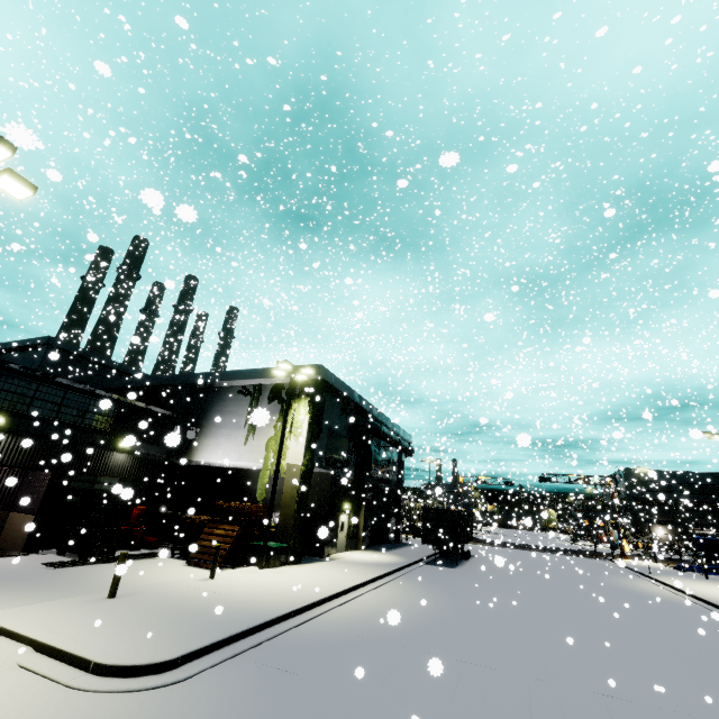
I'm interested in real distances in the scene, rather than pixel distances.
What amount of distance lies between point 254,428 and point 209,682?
16.2m

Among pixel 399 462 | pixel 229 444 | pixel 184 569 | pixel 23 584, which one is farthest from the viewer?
pixel 399 462

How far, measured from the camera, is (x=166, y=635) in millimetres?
8133

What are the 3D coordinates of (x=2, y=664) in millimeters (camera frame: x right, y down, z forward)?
(-6651, 5687, 6703)

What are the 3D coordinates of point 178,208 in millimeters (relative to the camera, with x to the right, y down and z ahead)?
(-962, -801, 1905)

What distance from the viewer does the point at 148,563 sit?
645 inches

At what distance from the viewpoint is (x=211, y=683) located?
22.3ft

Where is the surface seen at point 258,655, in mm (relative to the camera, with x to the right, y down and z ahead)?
(-2288, 6735, 8180)

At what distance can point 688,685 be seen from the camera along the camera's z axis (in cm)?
864

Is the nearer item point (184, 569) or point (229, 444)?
point (184, 569)

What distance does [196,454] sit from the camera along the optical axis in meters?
23.5

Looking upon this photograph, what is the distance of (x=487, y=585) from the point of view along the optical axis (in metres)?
19.0

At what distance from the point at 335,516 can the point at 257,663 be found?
1681cm

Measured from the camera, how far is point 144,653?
23.5ft

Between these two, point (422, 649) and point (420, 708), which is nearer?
point (420, 708)

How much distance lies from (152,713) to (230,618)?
13.4 ft

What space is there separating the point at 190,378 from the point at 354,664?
2121cm

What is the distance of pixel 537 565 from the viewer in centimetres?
2962

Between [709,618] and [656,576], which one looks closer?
[709,618]

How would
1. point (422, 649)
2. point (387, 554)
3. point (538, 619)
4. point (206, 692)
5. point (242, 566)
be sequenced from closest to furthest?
point (206, 692) → point (422, 649) → point (538, 619) → point (242, 566) → point (387, 554)

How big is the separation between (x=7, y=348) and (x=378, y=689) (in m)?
47.7

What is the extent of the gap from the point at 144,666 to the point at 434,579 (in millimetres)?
16328

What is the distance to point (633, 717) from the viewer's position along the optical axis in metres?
6.95
